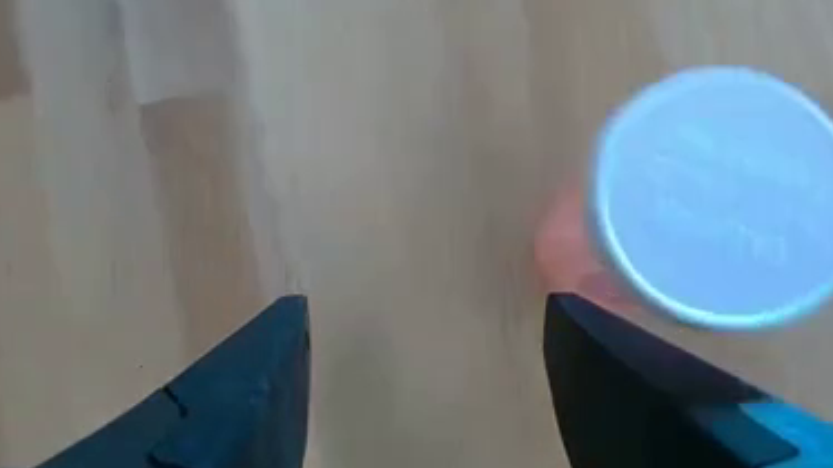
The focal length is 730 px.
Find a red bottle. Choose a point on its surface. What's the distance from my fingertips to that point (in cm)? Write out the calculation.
Where the fingertips would meet: at (439, 322), depth ≈ 10.9 cm
Red bottle: at (731, 199), depth ≈ 7.2 cm
Forward = object depth - fingertip depth = 7.2 - 10.9 = -3.7 cm
Right of the fingertips ≈ 2.6 cm
Down from the fingertips ≈ -1.8 cm
Straight-line distance = sqrt(forward^2 + right^2 + down^2) = sqrt((-3.7)^2 + 2.6^2 + (-1.8)^2) = 4.9 cm
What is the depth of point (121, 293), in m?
0.288
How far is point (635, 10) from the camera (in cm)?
13.9
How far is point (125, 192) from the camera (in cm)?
29.5
